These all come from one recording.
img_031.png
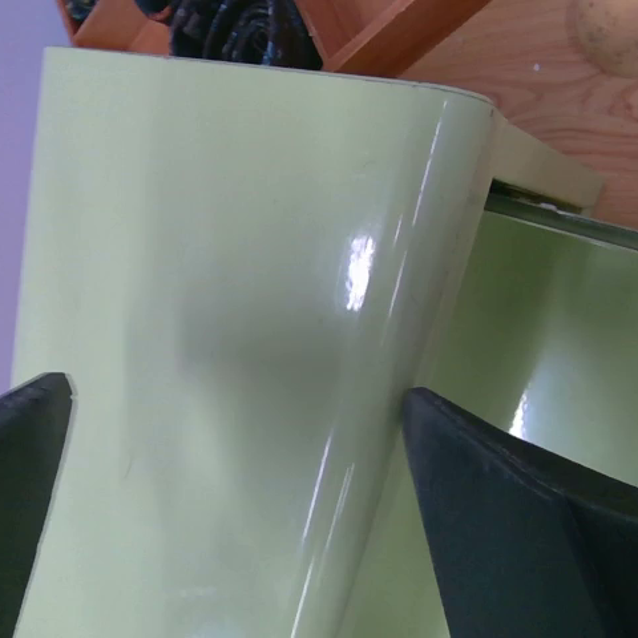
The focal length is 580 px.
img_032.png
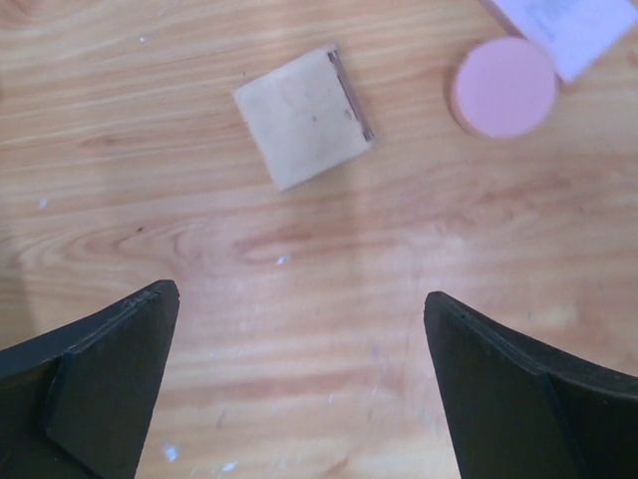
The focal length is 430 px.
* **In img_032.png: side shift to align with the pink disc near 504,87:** 112 mm to the right.
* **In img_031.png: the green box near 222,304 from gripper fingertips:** 25 mm.
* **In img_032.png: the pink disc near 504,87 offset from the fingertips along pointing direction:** 141 mm.
